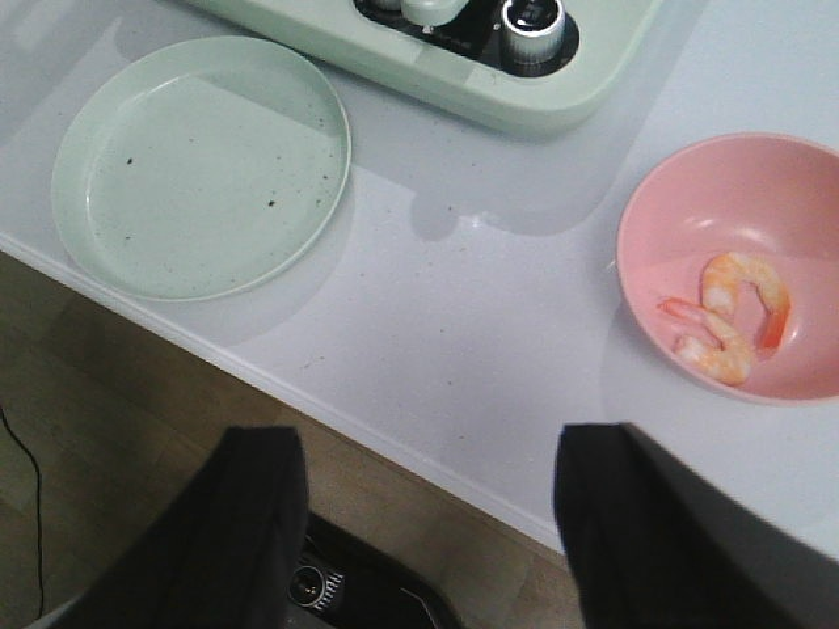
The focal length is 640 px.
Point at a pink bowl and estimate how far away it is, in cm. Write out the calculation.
Location: (734, 198)
Endpoints: (727, 135), (727, 389)
Apparent size = 389 − 135 = 254 px
Real size ≈ 12.3 cm
Distance = focal length × real size / apparent size = 640 × 12.3 / 254 = 31.0 cm
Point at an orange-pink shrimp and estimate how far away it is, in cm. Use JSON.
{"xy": [717, 355], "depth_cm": 31.7}
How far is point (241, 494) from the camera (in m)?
0.09
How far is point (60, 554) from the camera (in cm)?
110.5
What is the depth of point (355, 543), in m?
1.03
